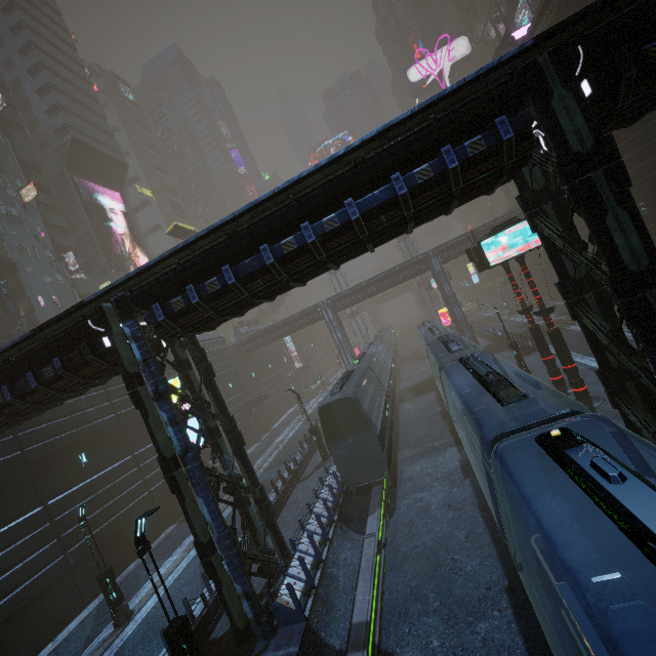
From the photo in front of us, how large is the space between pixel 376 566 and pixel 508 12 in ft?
220

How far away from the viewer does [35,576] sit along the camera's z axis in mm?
16172

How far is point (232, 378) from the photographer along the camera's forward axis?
3919cm

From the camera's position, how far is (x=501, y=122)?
7785 millimetres

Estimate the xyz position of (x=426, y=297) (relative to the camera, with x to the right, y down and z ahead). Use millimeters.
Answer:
(17934, -5482, 59469)

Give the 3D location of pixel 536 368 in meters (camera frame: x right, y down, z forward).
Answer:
(14.65, 2.84, 23.03)

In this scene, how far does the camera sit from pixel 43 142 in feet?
144

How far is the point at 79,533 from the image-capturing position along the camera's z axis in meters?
18.5

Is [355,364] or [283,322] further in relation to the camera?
[283,322]

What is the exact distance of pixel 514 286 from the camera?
60.1ft

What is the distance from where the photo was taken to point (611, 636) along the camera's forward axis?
17.1 feet

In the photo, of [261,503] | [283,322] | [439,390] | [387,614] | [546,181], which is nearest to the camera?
[546,181]

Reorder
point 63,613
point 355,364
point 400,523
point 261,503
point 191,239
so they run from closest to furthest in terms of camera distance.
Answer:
point 191,239 → point 261,503 → point 400,523 → point 63,613 → point 355,364

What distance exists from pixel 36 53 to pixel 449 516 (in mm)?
68270

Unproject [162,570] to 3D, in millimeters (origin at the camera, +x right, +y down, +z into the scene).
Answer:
(-9061, 13268, 17953)

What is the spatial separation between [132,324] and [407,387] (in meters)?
31.5

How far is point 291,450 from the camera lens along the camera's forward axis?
29.2 meters

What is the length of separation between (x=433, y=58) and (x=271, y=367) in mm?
69774

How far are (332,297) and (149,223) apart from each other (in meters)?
56.2

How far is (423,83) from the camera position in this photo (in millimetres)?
68000

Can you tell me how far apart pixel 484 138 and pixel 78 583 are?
27120mm

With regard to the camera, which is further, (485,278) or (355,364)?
(485,278)

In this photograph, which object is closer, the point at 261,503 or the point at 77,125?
the point at 261,503
